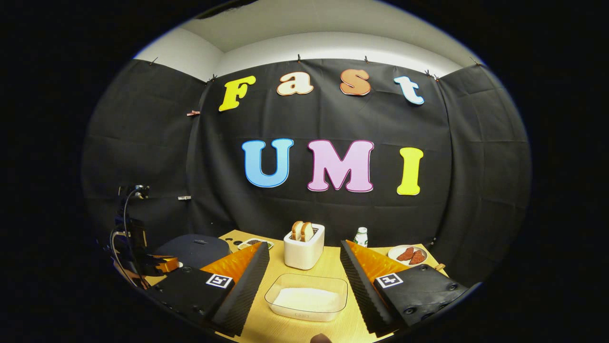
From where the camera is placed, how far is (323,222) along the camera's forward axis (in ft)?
2.678

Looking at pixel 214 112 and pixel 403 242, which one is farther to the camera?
pixel 214 112

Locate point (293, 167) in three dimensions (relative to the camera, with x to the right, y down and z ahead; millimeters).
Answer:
(-64, -49, 840)

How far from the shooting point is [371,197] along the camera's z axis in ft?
2.541

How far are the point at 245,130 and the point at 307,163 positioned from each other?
1.465ft

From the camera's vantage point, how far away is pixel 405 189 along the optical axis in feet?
2.427

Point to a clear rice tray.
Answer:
(307, 301)

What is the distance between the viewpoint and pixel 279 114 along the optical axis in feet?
2.786

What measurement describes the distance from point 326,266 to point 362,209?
1.308 feet

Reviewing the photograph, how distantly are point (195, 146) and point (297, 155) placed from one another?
675 millimetres

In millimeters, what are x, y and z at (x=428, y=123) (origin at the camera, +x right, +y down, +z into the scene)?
(833, -397, 712)

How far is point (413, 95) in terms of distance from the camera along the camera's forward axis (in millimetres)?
730

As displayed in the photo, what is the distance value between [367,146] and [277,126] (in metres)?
0.537

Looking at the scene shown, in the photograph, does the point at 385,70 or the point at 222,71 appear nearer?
the point at 385,70

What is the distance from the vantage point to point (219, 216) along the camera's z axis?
858mm

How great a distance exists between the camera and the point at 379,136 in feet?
2.537

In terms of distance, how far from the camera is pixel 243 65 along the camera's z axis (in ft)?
2.988
